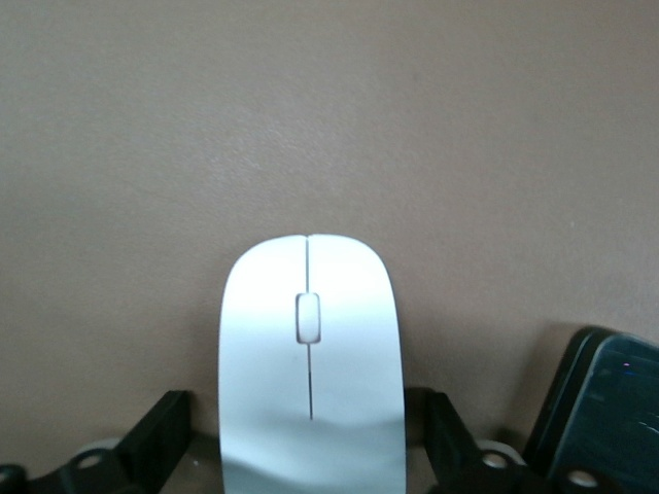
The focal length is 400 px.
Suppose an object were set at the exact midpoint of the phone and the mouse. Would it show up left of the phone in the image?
yes
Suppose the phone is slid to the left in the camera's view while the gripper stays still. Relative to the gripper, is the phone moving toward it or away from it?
toward it
